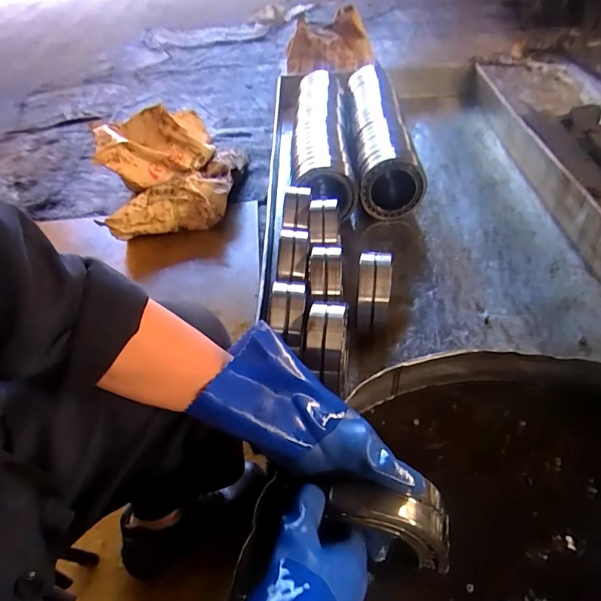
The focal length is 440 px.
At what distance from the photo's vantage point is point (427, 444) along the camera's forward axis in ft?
1.631

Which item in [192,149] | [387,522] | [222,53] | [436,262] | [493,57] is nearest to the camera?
[387,522]

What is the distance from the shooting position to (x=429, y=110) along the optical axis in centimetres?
163.5

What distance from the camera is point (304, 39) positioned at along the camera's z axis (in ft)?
6.706

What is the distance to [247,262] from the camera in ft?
4.333

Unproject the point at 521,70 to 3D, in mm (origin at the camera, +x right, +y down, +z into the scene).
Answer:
(958, -979, 2051)

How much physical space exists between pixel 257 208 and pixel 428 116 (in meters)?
0.701

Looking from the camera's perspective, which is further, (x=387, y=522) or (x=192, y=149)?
(x=192, y=149)

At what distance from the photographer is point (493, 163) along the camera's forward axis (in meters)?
1.322

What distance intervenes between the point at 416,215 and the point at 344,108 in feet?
1.648

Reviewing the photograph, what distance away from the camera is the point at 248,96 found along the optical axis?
221.8 cm

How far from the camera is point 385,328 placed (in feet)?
2.903

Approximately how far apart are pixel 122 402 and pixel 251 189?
50.63 inches

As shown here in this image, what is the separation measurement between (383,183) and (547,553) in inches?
38.96

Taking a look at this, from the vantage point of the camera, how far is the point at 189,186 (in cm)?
136.4

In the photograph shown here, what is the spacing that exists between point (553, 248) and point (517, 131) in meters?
0.467

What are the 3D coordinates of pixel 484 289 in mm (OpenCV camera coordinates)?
(390, -19, 940)

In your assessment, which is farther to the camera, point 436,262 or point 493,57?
point 493,57

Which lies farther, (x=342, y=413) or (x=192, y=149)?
(x=192, y=149)

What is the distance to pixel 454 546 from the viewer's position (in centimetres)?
40.8

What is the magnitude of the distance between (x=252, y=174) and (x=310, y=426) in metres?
1.391

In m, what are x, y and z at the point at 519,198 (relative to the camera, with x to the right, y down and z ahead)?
(0.551, -0.250, 1.146)

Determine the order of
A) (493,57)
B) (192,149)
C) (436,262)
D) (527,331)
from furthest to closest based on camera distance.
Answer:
1. (493,57)
2. (192,149)
3. (436,262)
4. (527,331)
